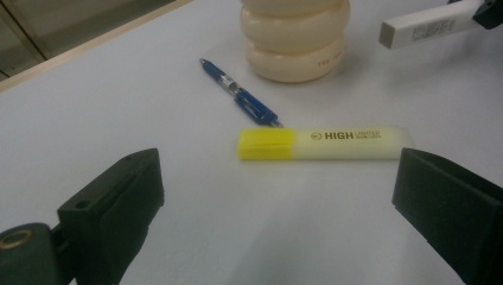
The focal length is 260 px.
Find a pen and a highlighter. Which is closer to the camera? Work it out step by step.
Pen: at (265, 116), depth ~ 21.4 cm
Highlighter: at (350, 143), depth ~ 17.6 cm
Compare the depths: 17.6 < 21.4
Answer: highlighter
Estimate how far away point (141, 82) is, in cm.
29.3
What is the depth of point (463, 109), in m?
0.202
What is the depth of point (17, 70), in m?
1.157
